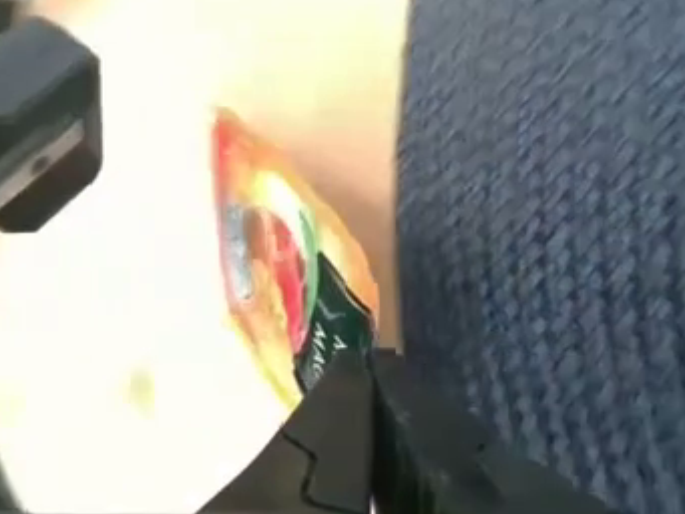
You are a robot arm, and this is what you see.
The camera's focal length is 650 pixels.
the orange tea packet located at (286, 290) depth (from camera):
14 cm.
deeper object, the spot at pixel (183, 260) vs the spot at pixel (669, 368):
The spot at pixel (183, 260).
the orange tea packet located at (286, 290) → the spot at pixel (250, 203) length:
2 cm.
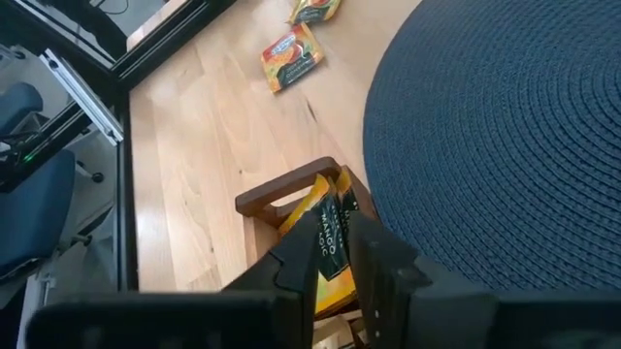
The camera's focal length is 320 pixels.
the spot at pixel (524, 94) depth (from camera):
21 cm.
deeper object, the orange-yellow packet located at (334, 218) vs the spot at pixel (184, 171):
The spot at pixel (184, 171).
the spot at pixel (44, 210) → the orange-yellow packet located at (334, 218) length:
140 cm.
